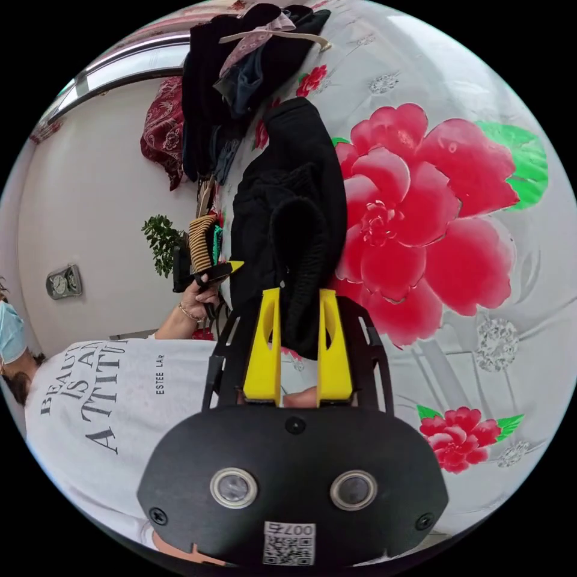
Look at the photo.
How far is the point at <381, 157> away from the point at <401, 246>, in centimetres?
8.5
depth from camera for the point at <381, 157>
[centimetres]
10.8
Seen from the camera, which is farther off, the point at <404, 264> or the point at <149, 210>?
point at <149, 210>
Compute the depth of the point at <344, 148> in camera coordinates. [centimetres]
13.9
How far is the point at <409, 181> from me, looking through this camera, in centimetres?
9.5
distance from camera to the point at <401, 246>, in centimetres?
11.4
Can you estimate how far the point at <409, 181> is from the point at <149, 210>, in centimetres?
183.7
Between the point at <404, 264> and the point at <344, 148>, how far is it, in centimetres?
14.1
